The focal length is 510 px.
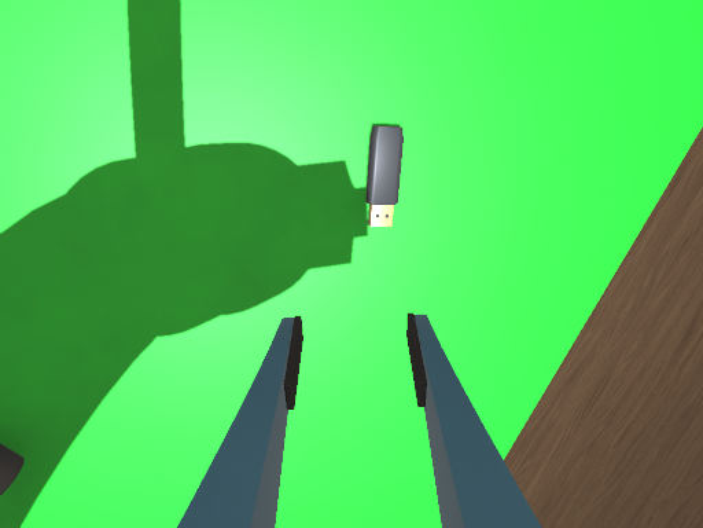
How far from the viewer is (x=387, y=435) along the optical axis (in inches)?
12.38

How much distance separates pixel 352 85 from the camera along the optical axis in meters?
0.243

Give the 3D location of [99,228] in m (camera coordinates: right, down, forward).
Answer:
(-0.116, -0.016, 0.235)

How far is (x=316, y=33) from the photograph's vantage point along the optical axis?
232mm

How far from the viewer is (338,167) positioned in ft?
0.833

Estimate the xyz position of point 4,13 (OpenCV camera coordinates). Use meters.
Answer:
(-0.137, -0.099, 0.201)

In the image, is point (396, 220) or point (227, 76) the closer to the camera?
point (227, 76)

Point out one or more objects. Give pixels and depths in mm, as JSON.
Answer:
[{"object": "plug", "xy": [383, 173], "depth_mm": 254}]

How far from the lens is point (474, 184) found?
10.87 inches

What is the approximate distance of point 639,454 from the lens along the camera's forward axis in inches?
62.39

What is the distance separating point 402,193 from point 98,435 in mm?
204

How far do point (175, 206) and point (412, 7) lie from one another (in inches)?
5.75

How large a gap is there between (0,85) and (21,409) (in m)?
0.152

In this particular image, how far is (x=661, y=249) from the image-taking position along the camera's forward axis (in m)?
1.349

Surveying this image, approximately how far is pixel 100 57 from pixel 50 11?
23 millimetres

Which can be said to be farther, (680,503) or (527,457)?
(680,503)

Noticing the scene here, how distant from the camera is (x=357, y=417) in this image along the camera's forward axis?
0.304 meters
